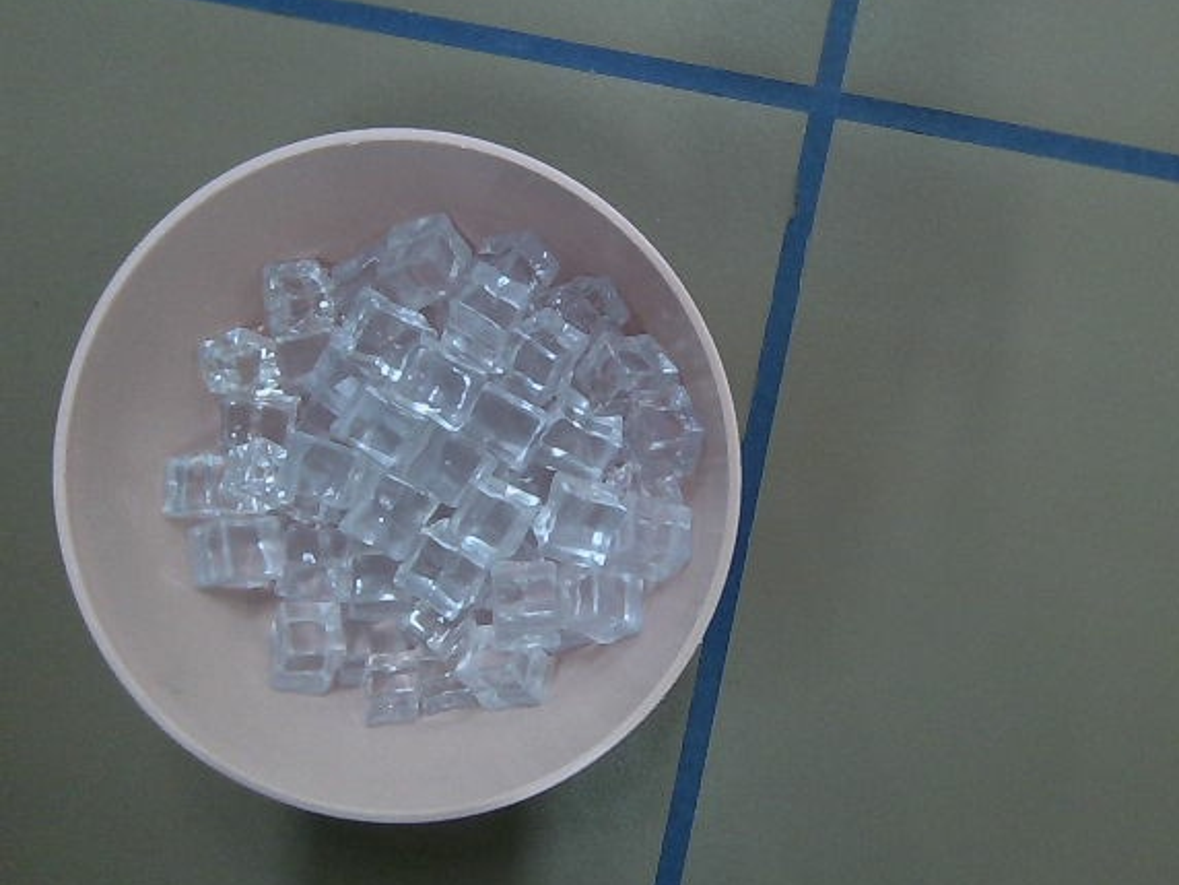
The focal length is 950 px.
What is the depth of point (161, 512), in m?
0.315
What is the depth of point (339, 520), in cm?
32.0
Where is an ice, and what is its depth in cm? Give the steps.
Pixel: (310, 632)
Endpoints: (305, 692), (309, 601)
Apparent size = sqrt((309 - 305)^2 + (692 - 601)^2) = 91 px
Physical size ≈ 3.1 cm
Depth = focal length * physical size / apparent size = 950 * 3.1 / 91 = 32.4 cm
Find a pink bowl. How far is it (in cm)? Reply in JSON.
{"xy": [186, 650], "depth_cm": 30.6}
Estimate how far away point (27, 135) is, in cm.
37.4
